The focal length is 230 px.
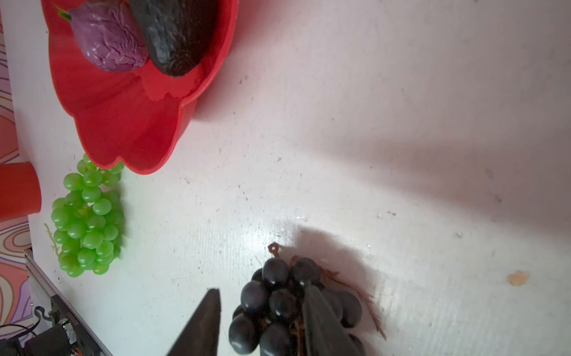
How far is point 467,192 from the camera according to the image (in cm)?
12.3

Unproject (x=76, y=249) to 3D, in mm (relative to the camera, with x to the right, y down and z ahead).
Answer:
(-259, 83, 269)

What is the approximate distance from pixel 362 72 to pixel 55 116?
0.483 metres

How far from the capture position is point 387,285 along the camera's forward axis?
0.148 metres

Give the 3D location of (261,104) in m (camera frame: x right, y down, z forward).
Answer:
(-0.018, -0.050, 0.166)

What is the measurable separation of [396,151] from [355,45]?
0.197 feet

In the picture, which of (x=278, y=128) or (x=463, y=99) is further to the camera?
(x=278, y=128)

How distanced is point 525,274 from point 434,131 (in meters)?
0.072

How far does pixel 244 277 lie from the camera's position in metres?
0.202

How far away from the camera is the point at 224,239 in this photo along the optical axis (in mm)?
206

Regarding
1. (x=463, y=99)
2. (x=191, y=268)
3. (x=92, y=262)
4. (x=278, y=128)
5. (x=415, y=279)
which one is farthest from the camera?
(x=92, y=262)

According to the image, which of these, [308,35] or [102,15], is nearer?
[308,35]

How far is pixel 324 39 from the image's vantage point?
139 mm

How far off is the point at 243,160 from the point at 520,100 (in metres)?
0.155

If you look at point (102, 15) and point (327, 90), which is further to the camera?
point (102, 15)

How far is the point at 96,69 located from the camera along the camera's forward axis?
0.774 ft

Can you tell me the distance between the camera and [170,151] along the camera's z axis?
0.476 feet

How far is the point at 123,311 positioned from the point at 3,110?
539 mm

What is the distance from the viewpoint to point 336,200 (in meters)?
0.154

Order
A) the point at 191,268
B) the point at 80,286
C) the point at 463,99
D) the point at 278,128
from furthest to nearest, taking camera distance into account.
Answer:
1. the point at 80,286
2. the point at 191,268
3. the point at 278,128
4. the point at 463,99

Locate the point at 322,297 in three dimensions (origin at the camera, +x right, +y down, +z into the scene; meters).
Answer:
(0.014, 0.045, 0.098)

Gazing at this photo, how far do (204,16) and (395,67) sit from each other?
0.408ft

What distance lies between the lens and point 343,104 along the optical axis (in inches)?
5.55
